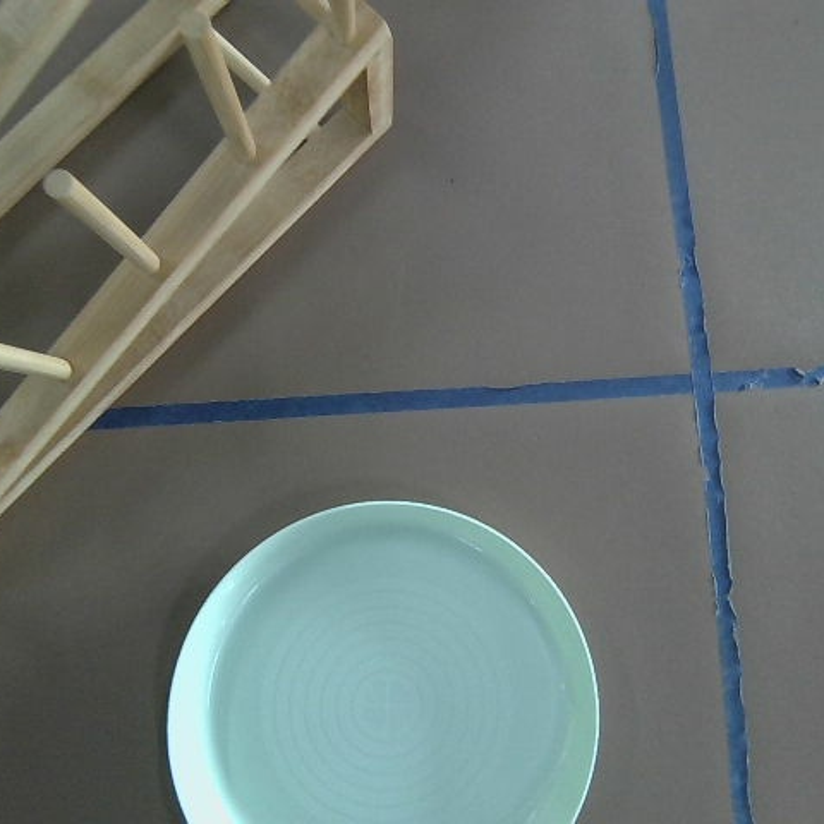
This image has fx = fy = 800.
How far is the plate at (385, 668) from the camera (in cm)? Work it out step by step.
Real size ≈ 18.4 cm
Opposite edges: (177, 662), (591, 662)
Apparent size = 591 − 177 = 414 px
Depth = focal length × real size ÷ apparent size = 800 × 18.4 ÷ 414 = 35.6 cm
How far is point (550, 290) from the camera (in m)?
0.39
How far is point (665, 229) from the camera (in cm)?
39.7
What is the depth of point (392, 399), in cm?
38.1
